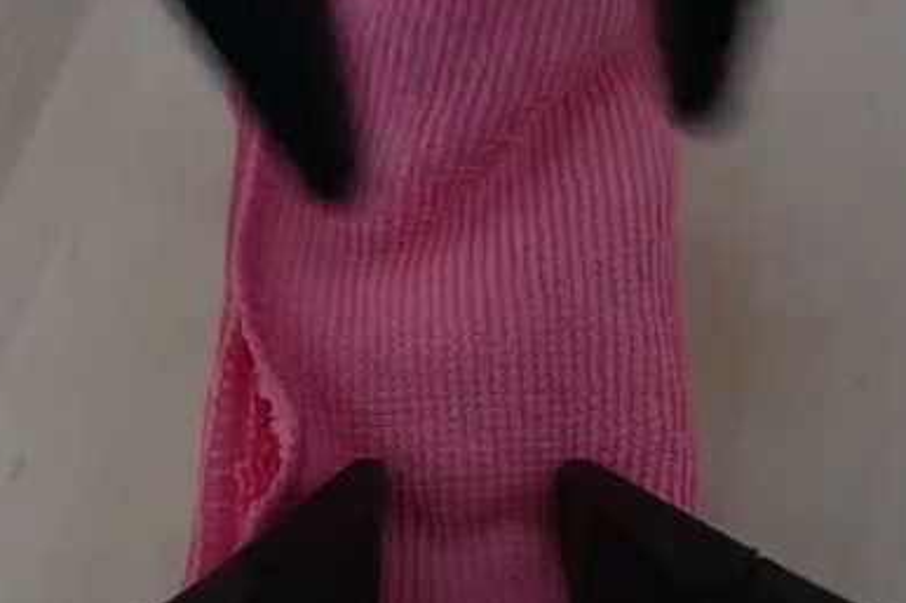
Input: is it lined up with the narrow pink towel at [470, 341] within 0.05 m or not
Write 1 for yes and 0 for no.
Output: 1
